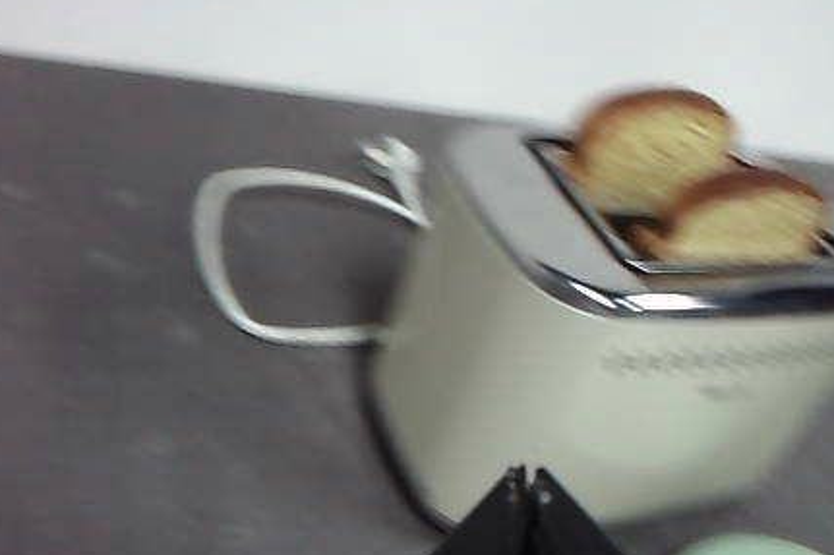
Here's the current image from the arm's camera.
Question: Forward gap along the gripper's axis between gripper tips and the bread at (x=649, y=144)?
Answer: 34.0 centimeters

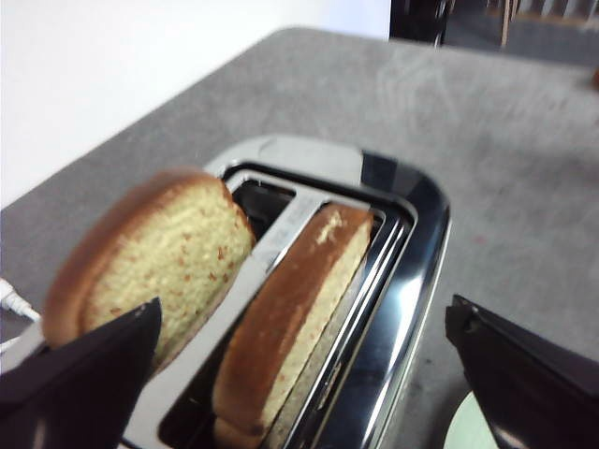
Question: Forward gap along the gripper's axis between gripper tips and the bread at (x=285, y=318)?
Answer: 0.5 centimeters

